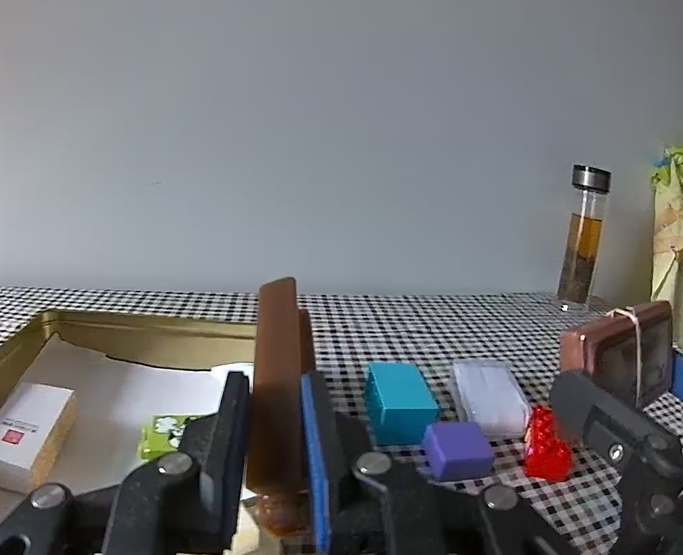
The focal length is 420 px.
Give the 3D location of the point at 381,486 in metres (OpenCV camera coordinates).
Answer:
(0.009, 0.040, 0.073)

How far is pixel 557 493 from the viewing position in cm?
21.7

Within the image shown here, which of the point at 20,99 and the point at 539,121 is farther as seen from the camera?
the point at 539,121

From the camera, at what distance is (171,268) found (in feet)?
1.614

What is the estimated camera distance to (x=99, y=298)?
1.433 feet

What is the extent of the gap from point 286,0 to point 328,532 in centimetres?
52.8

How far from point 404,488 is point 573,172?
0.605m

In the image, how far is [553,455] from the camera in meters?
0.227

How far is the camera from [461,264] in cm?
57.6

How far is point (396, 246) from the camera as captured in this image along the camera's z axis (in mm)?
547

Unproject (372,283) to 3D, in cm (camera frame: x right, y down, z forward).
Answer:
(4.2, 0.8, 55.6)

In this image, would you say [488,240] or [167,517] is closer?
[167,517]

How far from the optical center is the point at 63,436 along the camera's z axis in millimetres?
195

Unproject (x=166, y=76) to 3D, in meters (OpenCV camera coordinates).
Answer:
(-0.201, -0.243, 0.422)

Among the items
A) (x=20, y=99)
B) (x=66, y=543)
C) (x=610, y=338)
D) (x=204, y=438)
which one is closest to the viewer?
(x=66, y=543)

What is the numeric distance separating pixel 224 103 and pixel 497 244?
0.421 metres

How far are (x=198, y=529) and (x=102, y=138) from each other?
1.639 ft

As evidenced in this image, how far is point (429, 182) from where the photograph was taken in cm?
53.1

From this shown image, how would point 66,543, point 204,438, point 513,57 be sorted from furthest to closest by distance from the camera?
point 513,57 > point 204,438 > point 66,543

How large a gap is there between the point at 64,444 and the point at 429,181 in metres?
0.495

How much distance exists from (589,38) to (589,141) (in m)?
0.181

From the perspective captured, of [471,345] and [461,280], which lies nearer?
[471,345]

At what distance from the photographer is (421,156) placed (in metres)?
0.518
